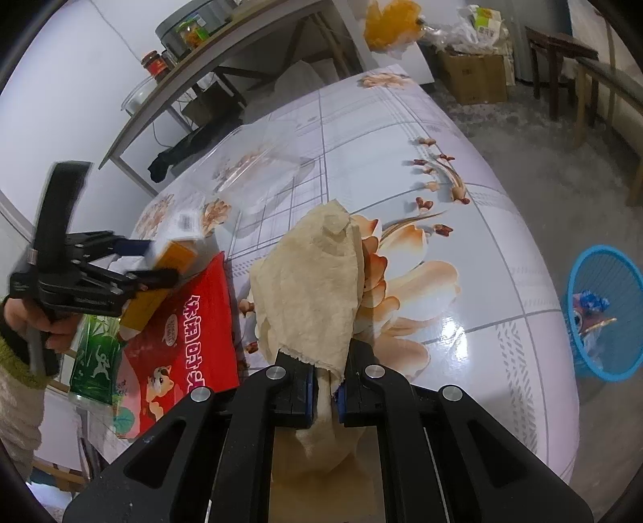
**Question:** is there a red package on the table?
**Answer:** Yes, on the left side

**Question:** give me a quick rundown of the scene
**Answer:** A gripper in the foreground is at a beige cloth on a table with a floral, grid-patterned cover. A second hand-held gripper is on the left, near a red snack bag, a green item and a yellow-orange box. Behind are a shelf, wooden stools, a cardboard box and a blue basket on a grey floor.

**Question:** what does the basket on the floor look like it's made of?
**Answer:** Blue plastic

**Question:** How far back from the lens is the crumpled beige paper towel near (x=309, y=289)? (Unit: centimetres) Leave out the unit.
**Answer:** 9.9

